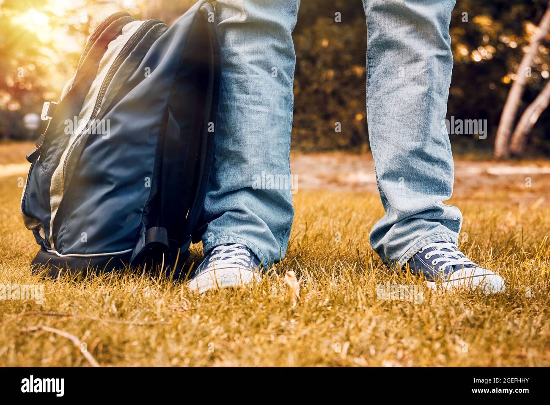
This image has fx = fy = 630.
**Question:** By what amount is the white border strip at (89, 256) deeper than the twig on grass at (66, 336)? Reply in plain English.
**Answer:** It's 28 cm farther away.

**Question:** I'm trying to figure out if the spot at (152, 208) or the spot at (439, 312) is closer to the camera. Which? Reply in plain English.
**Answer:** The spot at (439, 312), it seems.

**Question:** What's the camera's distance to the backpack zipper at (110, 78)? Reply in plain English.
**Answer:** I'd say 150 cm.

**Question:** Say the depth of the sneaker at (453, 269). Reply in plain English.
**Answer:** Roughly 146 cm.

